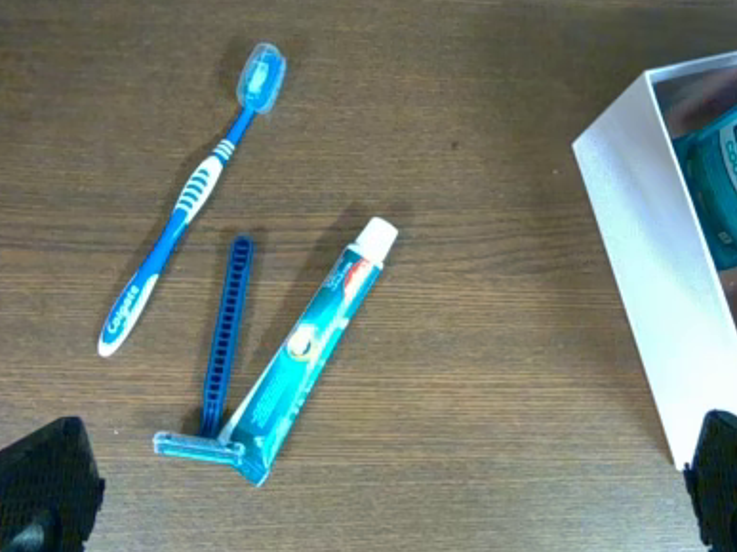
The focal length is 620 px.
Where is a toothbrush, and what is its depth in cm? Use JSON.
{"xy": [265, 69], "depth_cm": 33.8}
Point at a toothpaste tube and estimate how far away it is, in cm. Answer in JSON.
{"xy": [248, 444], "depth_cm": 30.3}
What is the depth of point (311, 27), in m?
0.37
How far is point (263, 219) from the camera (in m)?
0.34
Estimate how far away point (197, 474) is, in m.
0.31
